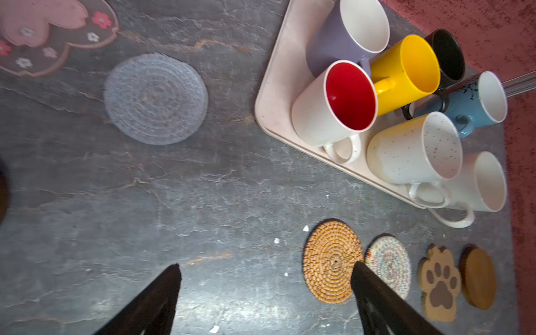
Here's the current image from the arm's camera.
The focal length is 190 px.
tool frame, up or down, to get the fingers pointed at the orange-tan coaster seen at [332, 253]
down
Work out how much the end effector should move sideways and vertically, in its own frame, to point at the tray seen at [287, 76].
1.5 in right; 2.9 in up
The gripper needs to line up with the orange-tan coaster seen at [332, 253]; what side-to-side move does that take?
3.9 in right
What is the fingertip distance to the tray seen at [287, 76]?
roughly 10.7 in
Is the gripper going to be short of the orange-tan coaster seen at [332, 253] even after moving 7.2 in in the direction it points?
nope
